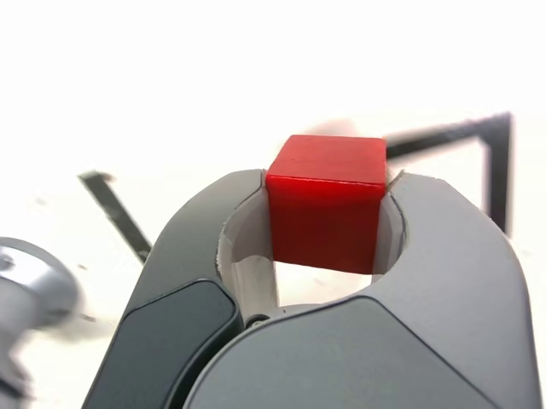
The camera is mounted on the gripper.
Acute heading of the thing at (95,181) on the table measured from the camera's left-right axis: 70°
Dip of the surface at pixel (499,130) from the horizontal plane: 1°
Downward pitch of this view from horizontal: 57°
